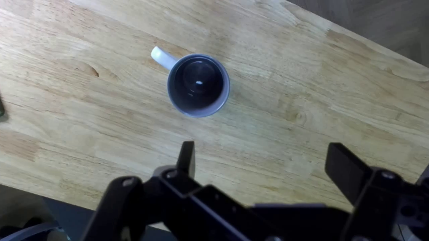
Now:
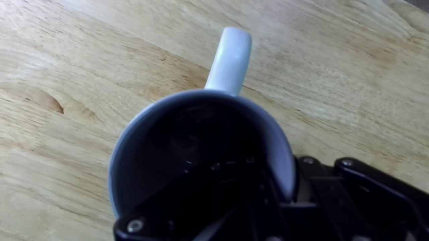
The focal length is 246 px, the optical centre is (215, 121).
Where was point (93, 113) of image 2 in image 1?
[116, 76]
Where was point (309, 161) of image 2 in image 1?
on the gripper
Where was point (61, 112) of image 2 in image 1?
[97, 76]
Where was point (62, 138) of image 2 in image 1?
[99, 91]
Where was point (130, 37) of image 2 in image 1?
[135, 30]
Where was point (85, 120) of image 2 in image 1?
[112, 80]
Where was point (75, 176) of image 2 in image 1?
[108, 113]
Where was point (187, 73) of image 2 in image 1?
[169, 50]
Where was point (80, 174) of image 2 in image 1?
[111, 112]
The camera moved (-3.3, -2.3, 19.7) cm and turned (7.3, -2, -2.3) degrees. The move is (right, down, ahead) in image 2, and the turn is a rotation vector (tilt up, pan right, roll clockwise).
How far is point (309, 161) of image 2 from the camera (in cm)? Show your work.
In image 1: it moves with the camera, so can't triangulate
Depth ≈ 12.7 cm
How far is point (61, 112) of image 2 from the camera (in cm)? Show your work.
In image 1: (97, 76)
Lens distortion: small
With the camera's turn undone = (97, 76) rotated by (-7.3, 2, 2.3) degrees = (110, 104)
Parallax in x = 110 − 61 = 49 px
Pixels from centre = 110 − 215 = -105 px
Depth = (focal length × move right − pixels from centre × move ahead) / parallax = (246 × (-3.3) − (-105) × 19.7) / 49 = (-811.8 − (-2068.5)) / 49 = 1256.7 / 49 = 25.6 cm
